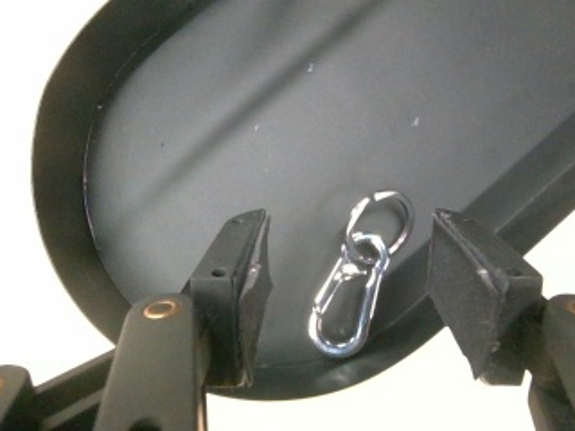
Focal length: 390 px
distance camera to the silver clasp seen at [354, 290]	15.2 centimetres.
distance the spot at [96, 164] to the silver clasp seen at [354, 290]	11.2 centimetres.
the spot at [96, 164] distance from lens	15.6 centimetres.
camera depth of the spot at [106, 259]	15.5 centimetres.
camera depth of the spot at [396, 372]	15.2 centimetres.
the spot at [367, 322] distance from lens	15.1 centimetres.
